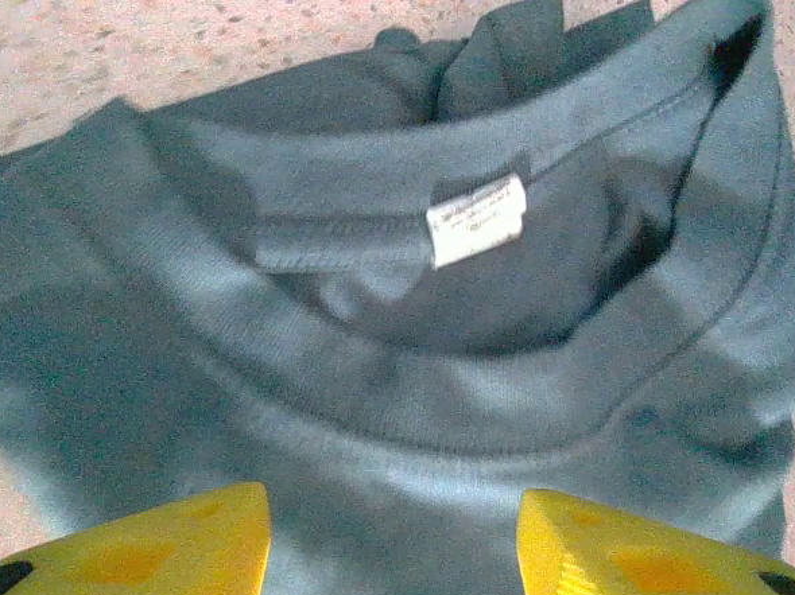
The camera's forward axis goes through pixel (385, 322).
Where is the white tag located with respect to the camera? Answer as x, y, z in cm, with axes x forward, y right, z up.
(13.2, 2.2, 2.5)
